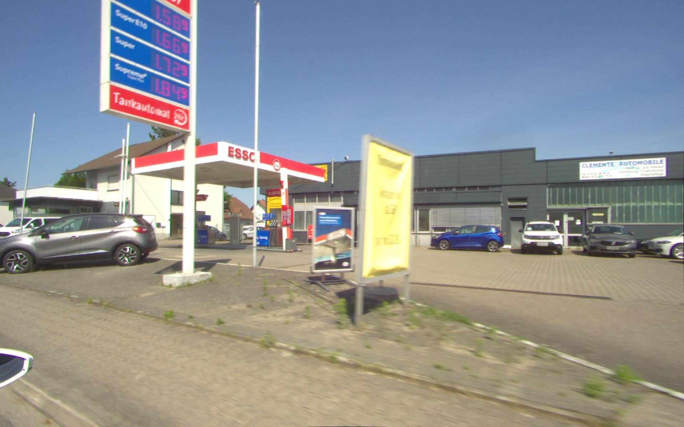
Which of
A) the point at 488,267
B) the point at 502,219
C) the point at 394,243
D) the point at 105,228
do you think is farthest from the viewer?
the point at 502,219

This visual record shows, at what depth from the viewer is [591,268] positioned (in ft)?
37.6

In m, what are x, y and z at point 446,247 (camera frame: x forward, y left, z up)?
(19.93, -5.92, -1.50)

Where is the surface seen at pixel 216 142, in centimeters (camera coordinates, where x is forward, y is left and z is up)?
(1558, 562, 335)

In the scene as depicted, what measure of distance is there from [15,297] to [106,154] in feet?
125

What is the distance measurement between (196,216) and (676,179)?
24611 millimetres

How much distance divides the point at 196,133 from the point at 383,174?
4.99 m

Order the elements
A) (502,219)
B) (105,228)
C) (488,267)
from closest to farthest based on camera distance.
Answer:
(105,228), (488,267), (502,219)

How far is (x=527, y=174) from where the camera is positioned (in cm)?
2191

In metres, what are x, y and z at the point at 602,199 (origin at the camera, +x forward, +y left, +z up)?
(20.56, -15.28, 1.15)

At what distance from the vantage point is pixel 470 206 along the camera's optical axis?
21.5 metres

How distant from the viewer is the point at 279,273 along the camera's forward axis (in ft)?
27.8

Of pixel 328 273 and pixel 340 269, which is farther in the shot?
pixel 328 273

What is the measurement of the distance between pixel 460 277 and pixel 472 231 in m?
11.2

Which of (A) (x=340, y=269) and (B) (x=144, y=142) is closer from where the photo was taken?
(A) (x=340, y=269)

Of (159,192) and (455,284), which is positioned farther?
(159,192)

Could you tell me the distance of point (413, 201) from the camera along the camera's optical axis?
16.9 ft

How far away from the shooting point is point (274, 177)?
22.6 meters

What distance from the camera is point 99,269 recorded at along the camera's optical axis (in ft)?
31.2

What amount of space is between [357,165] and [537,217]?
12.5m

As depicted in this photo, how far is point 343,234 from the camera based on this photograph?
7.00 m

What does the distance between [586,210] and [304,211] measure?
19.2 metres

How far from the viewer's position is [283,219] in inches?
723
